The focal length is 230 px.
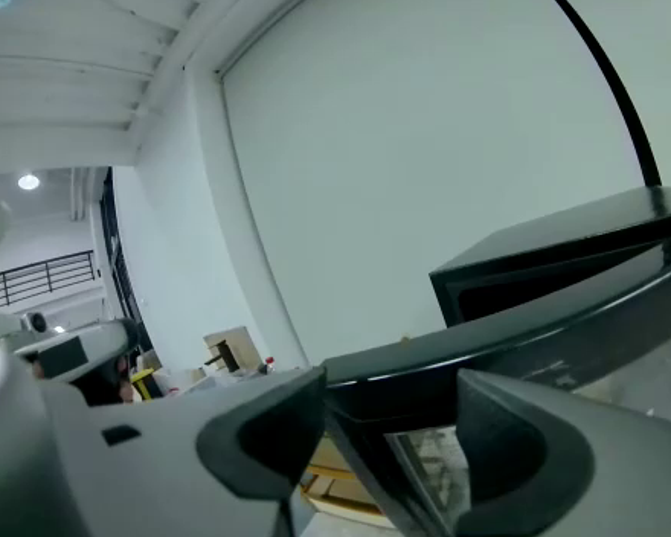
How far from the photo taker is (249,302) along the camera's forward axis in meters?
1.17

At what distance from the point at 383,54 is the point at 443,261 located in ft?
2.97

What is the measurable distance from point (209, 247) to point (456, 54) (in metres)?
1.47

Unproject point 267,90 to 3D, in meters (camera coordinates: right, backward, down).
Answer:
(-0.413, -1.072, -0.941)

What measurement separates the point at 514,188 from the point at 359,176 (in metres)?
0.60

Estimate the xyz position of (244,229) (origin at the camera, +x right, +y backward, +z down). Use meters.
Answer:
(-0.495, -1.247, -0.205)

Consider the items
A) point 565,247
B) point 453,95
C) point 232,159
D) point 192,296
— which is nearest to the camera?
point 565,247

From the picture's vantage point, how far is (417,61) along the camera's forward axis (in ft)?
2.19

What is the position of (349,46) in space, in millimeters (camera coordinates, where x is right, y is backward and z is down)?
(7, -789, -989)

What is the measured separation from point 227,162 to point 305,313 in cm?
95.7

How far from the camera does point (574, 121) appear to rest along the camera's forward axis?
16.77 inches

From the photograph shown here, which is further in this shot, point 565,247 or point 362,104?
point 362,104

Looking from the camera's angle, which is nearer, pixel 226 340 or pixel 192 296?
pixel 226 340

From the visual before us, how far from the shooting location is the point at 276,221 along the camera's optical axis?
1.20m

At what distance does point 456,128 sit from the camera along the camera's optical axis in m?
0.66

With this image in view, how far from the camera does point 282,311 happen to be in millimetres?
1284

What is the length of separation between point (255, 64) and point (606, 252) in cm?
169.8

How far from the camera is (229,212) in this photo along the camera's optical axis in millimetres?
1203

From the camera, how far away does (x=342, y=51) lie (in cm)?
81.3

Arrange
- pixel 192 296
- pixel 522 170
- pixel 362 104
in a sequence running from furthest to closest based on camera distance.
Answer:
pixel 192 296, pixel 362 104, pixel 522 170

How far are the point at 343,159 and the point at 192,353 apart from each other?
1.86m

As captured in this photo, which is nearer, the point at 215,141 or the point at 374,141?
the point at 374,141

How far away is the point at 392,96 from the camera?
0.76 metres
